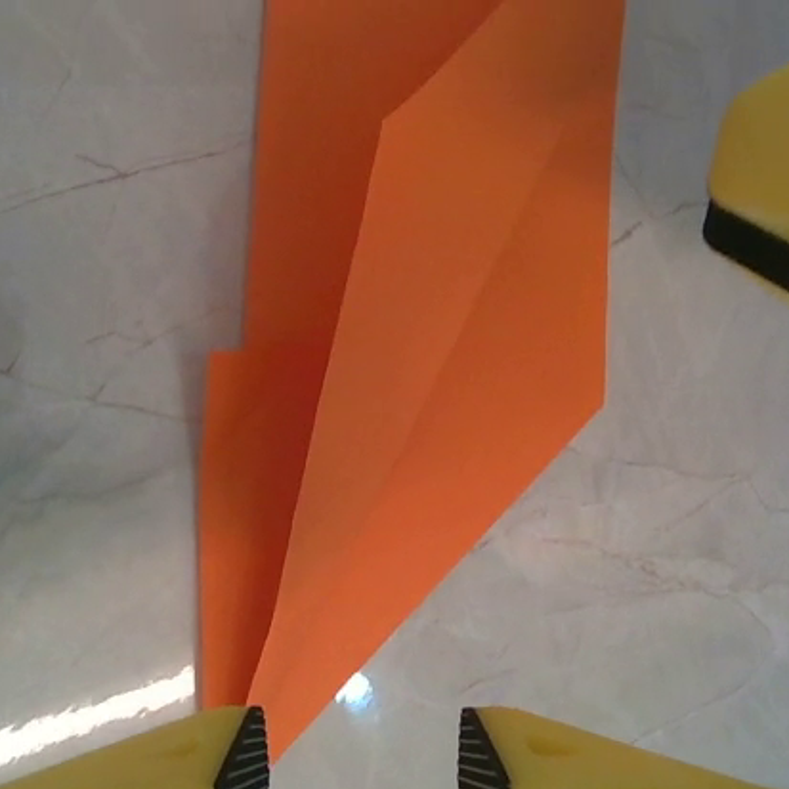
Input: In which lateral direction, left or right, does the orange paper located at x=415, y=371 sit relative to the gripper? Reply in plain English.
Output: In this image, the orange paper located at x=415, y=371 sits on the gripper's right.
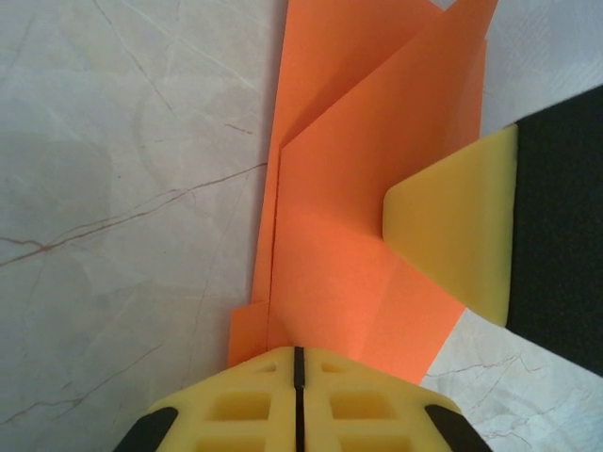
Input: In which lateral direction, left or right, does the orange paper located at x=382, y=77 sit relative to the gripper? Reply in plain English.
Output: In this image, the orange paper located at x=382, y=77 sits on the gripper's right.
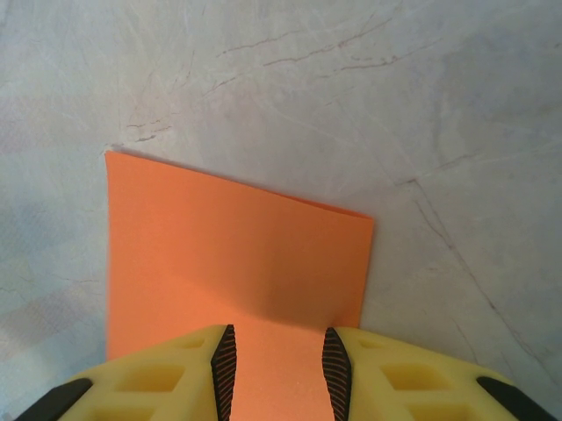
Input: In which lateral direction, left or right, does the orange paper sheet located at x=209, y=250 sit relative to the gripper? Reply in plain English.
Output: In this image, the orange paper sheet located at x=209, y=250 sits on the gripper's left.
